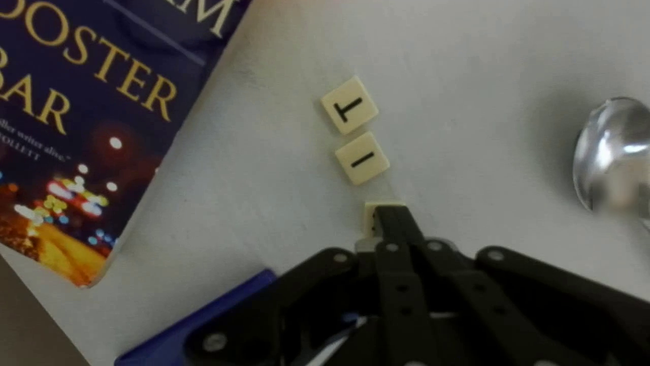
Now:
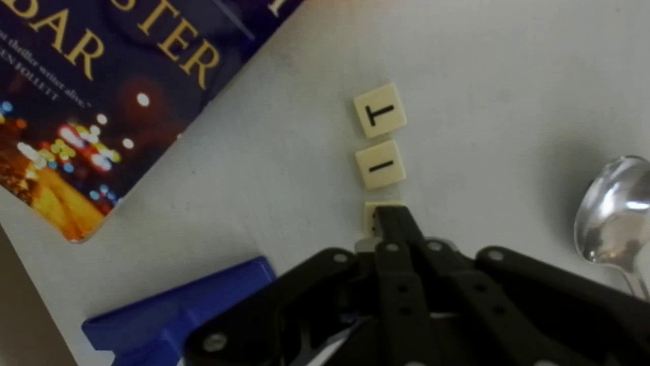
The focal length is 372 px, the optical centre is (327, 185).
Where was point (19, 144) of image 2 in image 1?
[16, 206]
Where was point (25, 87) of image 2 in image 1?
[9, 153]
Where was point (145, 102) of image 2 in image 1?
[118, 145]
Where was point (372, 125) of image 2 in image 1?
[345, 121]
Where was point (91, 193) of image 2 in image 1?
[89, 239]
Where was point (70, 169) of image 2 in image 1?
[65, 220]
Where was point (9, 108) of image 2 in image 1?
[1, 175]
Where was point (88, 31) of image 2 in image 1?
[52, 90]
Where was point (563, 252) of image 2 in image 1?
[573, 211]
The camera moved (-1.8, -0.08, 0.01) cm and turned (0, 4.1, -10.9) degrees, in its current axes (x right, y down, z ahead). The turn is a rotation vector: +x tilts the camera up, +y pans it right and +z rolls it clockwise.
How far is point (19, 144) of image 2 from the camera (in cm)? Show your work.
Match in image 1: (16, 206)
Lens distortion: small
Without the rotation = (16, 206) rotated by (0, -4.1, 10.9) degrees = (-30, 142)
Parallax in x = -30 - 19 = -49 px
Pixels from centre = -30 - 327 = -357 px
Depth = (focal length * move right - pixels from centre * move ahead) / parallax = (372 * (-1.8) - (-357) * 0.01) / (-49) = (-669.6 - (-3.57)) / (-49) = -666.03 / (-49) = 13.6 cm
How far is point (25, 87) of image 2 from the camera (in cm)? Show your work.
Match in image 1: (9, 153)
Lens distortion: small
Without the rotation = (9, 153) rotated by (0, -4.1, 10.9) degrees = (-27, 85)
Parallax in x = -27 - 25 = -52 px
Pixels from centre = -27 - 327 = -354 px
Depth = (focal length * move right - pixels from centre * move ahead) / parallax = (372 * (-1.8) - (-354) * 0.01) / (-52) = (-669.6 - (-3.54)) / (-52) = -666.06 / (-52) = 12.8 cm
